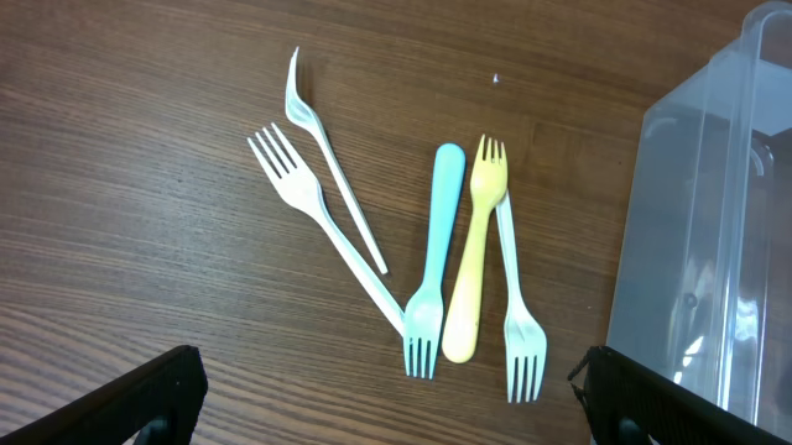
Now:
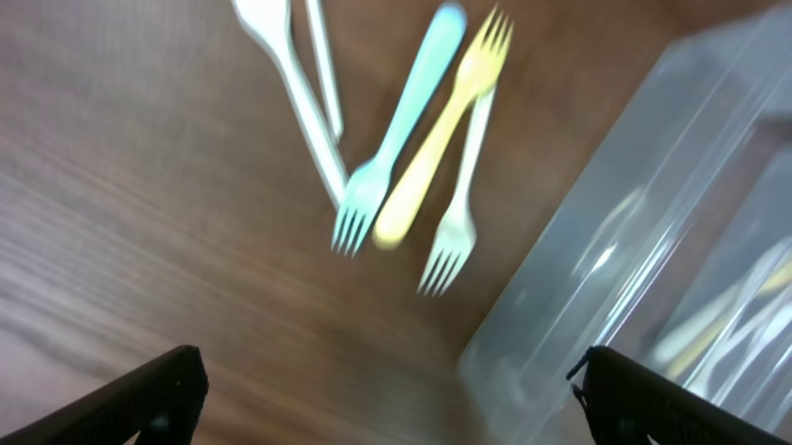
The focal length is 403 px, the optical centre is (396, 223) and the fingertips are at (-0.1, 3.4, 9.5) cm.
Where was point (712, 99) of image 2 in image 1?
[704, 141]
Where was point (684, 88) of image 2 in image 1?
[677, 141]
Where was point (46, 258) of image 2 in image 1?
out of view
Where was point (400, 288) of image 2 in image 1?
[488, 405]
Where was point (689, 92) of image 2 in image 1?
[682, 142]
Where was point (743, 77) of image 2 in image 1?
[719, 115]
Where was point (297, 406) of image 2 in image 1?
out of view
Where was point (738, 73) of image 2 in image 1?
[713, 113]
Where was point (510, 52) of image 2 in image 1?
[509, 160]
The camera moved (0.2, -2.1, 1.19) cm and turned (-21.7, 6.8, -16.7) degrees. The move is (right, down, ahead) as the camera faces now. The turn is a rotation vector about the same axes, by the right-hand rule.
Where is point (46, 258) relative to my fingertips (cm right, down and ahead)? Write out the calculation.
Match in image 1: out of view, so can't triangulate
Estimated depth ≈ 22.2 cm
Right of the camera ≈ -19.6 cm
Down from the camera ≈ 2.0 cm
Offset = (right, down, depth) - fingertips = (-19.6, 2.0, 22.2) - (-0.1, 3.4, 9.5) = (-19.5, -1.4, 12.7) cm
Between the fingers? no
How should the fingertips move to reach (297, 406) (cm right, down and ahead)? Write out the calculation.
Match in image 1: out of view, so can't triangulate
Estimated depth ≈ 27.6 cm
Right of the camera = (x - centre x) × depth / focal length = (297 - 396) × 27.6 / 403 = -6.8 cm
Down from the camera = (y - centre y) × depth / focal length = (406 - 223) × 27.6 / 403 = 12.5 cm
Offset = (right, down, depth) - fingertips = (-6.8, 12.5, 27.6) - (-0.1, 3.4, 9.5) = (-6.7, 9.1, 18.1) cm
Between the fingers? no
